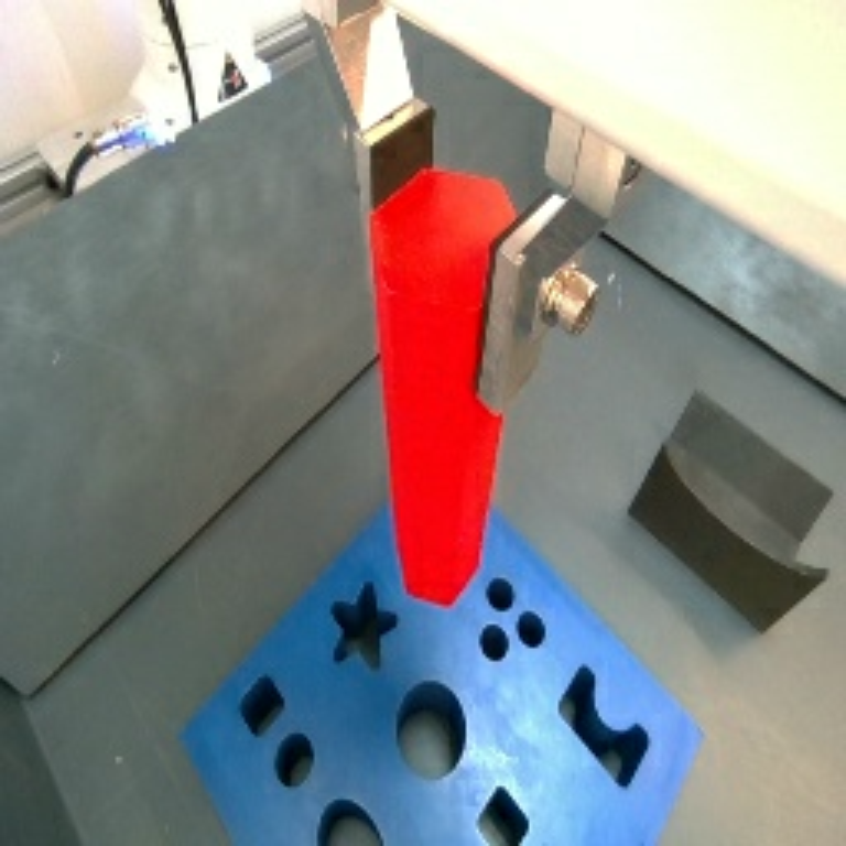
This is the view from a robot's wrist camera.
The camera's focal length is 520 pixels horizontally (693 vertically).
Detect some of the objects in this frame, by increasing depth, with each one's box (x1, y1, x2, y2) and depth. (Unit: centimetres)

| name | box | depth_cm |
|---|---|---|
| blue shape sorting board | [182, 509, 701, 846] | 31.6 |
| black curved block | [562, 668, 648, 787] | 34.1 |
| black curved block | [631, 393, 833, 631] | 44.3 |

